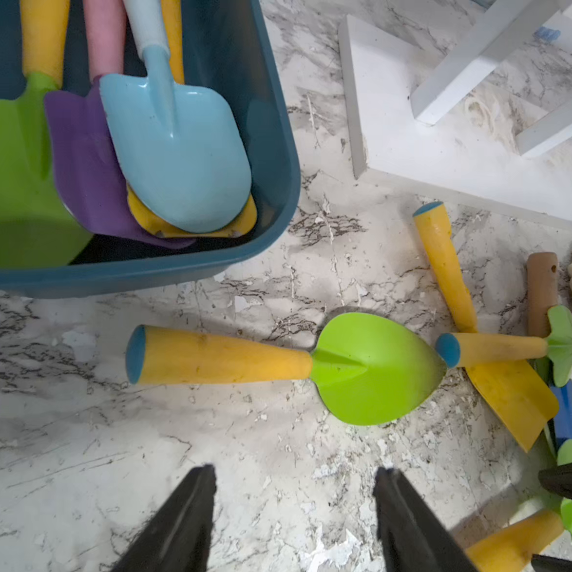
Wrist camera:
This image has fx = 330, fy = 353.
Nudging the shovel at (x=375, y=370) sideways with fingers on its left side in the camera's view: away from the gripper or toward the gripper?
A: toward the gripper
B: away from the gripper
B: away from the gripper
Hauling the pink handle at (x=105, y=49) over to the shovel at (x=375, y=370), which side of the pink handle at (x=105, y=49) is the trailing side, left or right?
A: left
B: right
A: left
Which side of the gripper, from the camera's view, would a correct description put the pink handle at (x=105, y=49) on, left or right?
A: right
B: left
B: left
